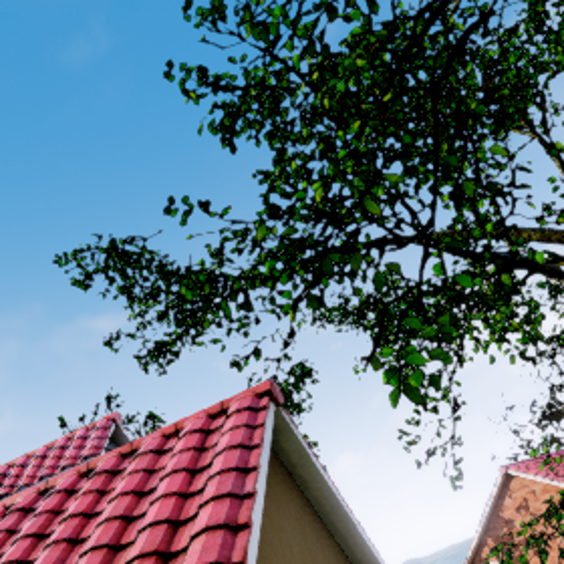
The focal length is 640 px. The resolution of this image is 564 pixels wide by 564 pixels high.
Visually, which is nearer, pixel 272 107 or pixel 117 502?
pixel 117 502

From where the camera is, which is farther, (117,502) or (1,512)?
(1,512)

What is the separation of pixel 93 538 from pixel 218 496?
1205 millimetres

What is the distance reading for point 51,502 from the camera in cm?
652

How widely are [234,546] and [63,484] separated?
3.25 m

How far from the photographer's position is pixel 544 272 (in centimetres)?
964

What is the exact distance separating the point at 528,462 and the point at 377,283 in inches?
1166

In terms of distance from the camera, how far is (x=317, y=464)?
24.2 feet

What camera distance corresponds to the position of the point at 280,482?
684 centimetres

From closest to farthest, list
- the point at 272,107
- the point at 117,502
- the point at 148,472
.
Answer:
the point at 117,502 → the point at 148,472 → the point at 272,107

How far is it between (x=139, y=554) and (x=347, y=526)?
3674 mm

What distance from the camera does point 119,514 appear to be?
546cm

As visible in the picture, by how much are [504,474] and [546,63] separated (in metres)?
24.3

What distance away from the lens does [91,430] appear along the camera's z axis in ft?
52.5

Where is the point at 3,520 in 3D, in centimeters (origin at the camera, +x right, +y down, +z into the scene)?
(-302, 253, 673)

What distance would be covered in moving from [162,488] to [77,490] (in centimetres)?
169

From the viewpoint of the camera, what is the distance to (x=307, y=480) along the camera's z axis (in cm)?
741

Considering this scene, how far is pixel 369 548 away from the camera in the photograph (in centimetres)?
798

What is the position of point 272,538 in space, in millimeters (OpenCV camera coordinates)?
(-135, 2223, 5845)

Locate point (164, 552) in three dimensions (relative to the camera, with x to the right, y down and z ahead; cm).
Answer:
(-87, 191, 465)

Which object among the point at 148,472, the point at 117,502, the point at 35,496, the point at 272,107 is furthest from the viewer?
the point at 272,107

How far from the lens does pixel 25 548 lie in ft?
18.9

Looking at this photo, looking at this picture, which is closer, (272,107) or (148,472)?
(148,472)
